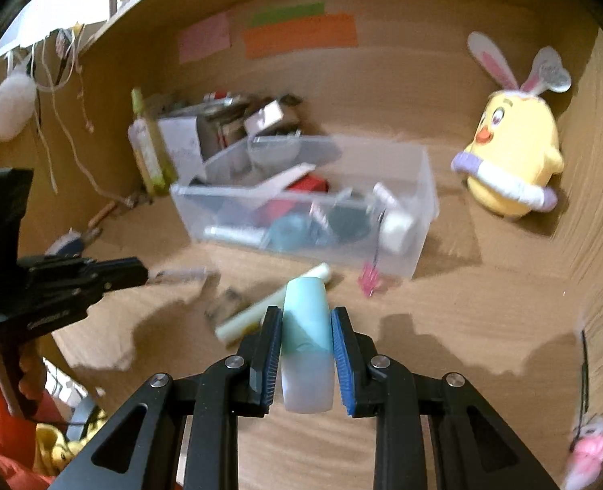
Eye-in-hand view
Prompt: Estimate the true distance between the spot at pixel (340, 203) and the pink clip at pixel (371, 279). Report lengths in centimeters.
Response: 6.7 cm

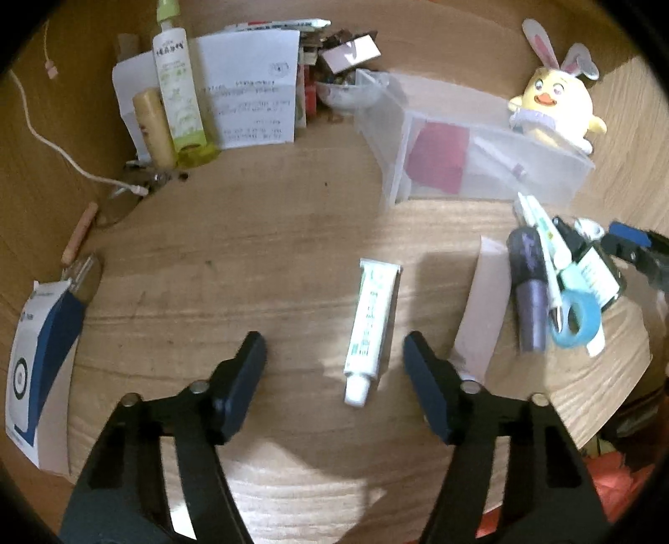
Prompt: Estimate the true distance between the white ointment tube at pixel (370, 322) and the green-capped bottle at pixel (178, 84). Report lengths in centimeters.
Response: 26.2 cm

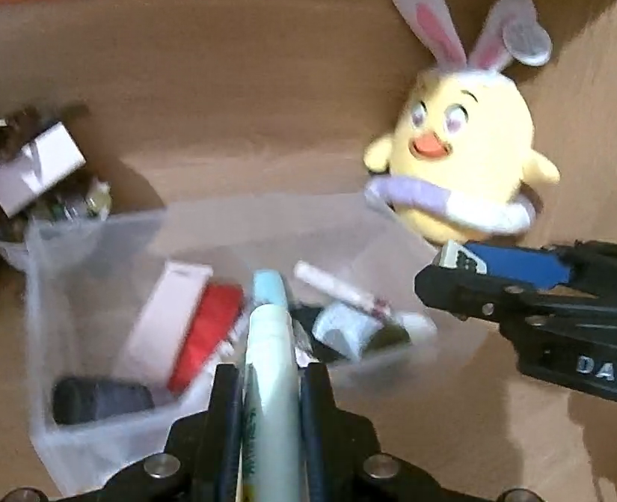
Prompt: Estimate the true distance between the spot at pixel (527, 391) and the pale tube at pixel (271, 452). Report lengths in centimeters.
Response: 28.3 cm

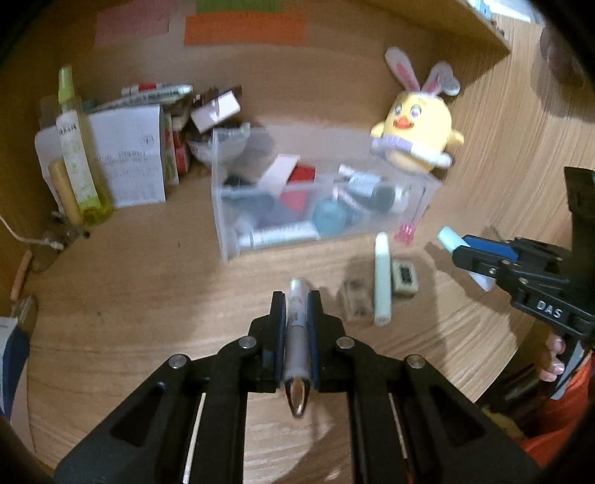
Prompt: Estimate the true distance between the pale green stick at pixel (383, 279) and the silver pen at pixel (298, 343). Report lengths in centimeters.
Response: 13.8 cm

